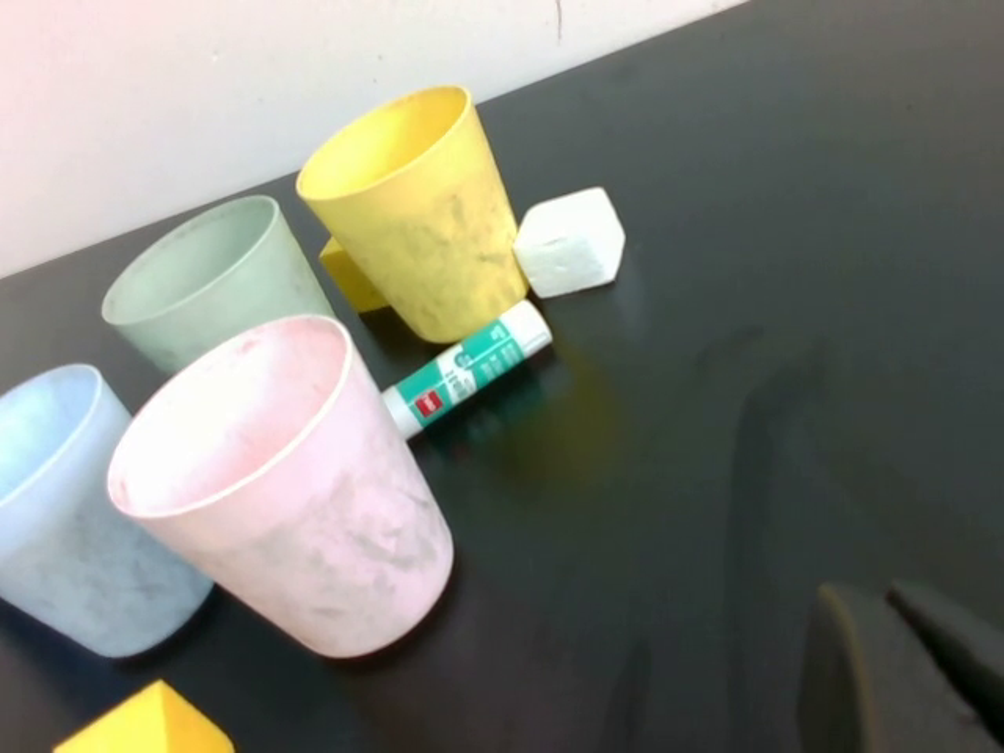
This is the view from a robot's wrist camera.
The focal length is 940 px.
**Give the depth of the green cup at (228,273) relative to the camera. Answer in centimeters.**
The camera is 33.5 centimeters from the green cup at (228,273).

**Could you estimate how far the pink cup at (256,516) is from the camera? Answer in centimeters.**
The pink cup at (256,516) sits about 23.9 centimeters away.

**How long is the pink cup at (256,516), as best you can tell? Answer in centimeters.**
About 10.3 centimeters, I think.

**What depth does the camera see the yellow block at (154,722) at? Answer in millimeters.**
About 254 millimeters.

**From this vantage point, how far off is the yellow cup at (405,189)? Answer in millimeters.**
I'd say 336 millimeters.

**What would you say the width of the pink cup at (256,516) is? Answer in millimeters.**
Approximately 66 millimeters.

